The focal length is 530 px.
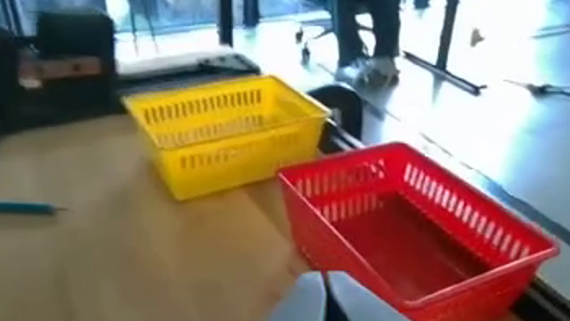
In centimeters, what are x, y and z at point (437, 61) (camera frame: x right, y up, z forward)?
(92.6, 60.0, 328.7)

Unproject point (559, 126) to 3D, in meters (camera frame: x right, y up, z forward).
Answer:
(1.347, 0.165, 2.622)

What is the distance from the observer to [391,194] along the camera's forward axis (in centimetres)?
41.4

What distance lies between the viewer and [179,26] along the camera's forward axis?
3.416 m

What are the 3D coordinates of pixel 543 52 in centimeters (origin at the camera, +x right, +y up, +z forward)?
(173.3, 71.7, 362.3)

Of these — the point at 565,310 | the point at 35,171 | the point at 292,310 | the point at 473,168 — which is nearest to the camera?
the point at 292,310

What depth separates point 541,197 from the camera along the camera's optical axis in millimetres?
2043

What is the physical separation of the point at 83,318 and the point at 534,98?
304.7 cm

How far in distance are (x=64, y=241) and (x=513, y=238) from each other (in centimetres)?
31.0

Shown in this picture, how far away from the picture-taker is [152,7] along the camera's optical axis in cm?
334.1

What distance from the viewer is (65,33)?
0.314 metres

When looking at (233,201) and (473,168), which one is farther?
(473,168)

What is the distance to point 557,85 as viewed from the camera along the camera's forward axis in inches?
122.18

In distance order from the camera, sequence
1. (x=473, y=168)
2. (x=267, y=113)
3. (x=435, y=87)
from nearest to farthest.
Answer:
(x=267, y=113) < (x=473, y=168) < (x=435, y=87)

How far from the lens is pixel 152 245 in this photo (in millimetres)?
381

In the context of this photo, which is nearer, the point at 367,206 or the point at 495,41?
the point at 367,206

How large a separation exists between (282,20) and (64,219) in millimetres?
3371

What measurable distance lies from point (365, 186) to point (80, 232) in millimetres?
219

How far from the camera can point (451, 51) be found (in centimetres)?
358.6

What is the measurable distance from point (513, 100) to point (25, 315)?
2.976 meters

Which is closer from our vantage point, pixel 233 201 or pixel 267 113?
pixel 233 201

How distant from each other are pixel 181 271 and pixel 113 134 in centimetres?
23.1

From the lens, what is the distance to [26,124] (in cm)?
54.2
